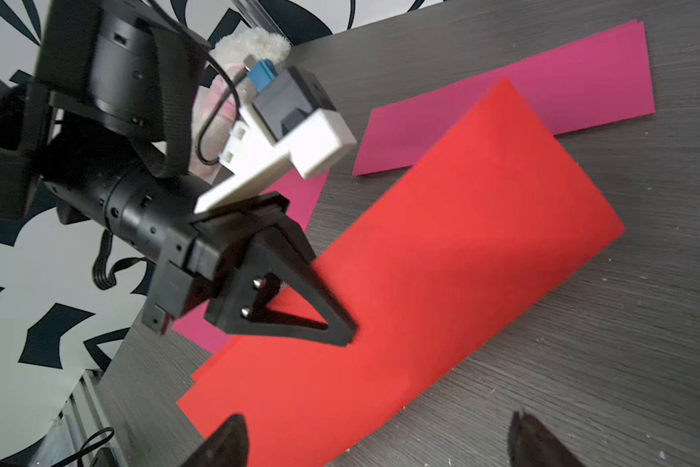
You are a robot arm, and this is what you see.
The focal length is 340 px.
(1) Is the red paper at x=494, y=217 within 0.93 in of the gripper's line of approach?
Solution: No
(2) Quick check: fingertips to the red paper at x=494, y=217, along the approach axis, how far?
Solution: That'd be 10.5 cm.
